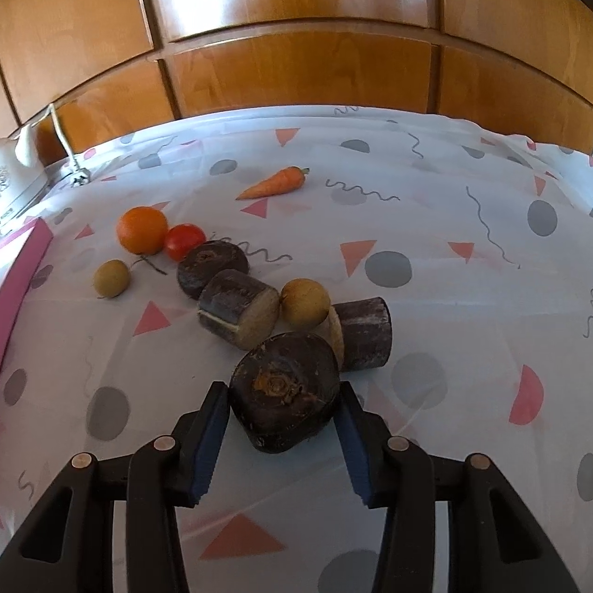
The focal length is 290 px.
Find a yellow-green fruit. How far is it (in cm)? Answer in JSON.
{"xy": [113, 275], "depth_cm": 17.2}
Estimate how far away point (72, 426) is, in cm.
12.3
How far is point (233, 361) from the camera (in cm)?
14.4
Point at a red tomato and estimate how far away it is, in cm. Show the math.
Position in the image: (183, 237)
Endpoints: (166, 252), (198, 226)
Span in pixels = √((198 - 166)² + (252 - 226)²) = 41 px
True span ≈ 2.8 cm
Distance = focal length · true span / span in pixels = 290 · 2.8 / 41 = 19.8 cm
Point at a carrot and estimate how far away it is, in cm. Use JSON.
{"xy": [290, 179], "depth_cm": 22.5}
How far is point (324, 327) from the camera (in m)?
0.14
